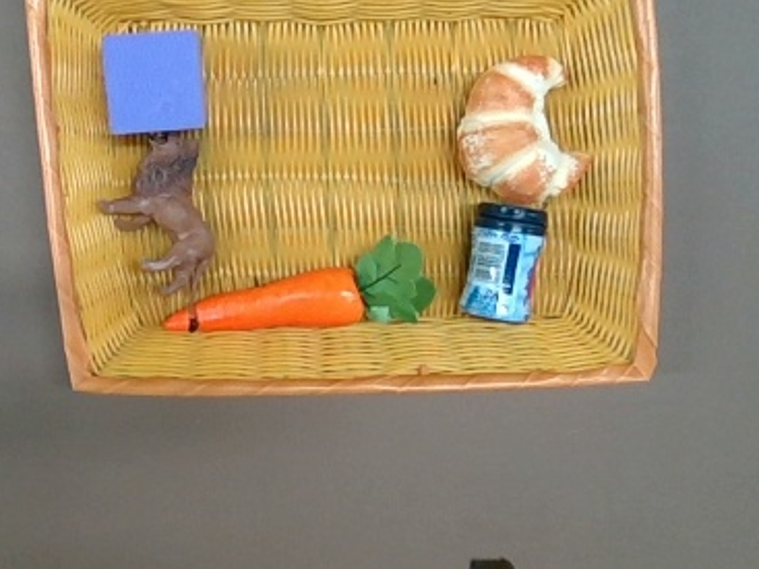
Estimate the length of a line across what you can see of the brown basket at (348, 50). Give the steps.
Physical span ≈ 38.7 cm
Opposite edges: (44, 177), (660, 157)
Apparent span = √((660 − 44)² + (177 − 157)²) = 616 px
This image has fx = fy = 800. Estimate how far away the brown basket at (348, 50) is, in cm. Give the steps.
Depth = focal length × physical span ÷ apparent span = 800 × 38.7 ÷ 616 = 50.3 cm
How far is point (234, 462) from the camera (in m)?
0.59
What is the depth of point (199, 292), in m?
0.58
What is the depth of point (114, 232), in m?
0.56
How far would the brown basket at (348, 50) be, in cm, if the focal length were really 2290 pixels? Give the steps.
Depth = focal length × physical span ÷ apparent span = 2290 × 38.7 ÷ 616 = 143.9 cm
